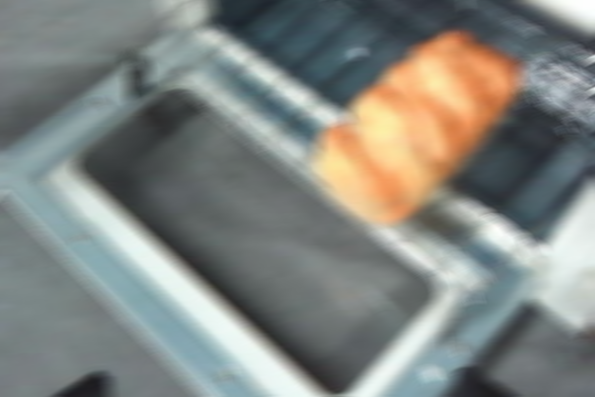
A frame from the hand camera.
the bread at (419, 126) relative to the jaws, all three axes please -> 6 centimeters to the right / 2 centimeters up / 18 centimeters forward.
